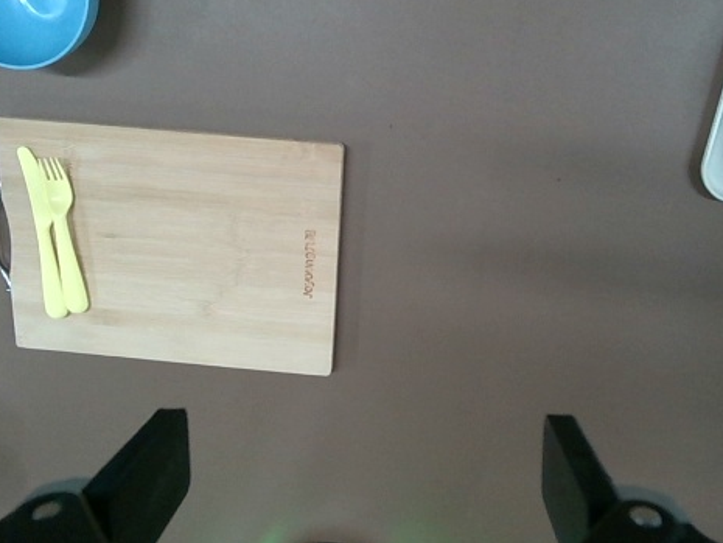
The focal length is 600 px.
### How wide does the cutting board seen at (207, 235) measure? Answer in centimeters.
32.2 cm

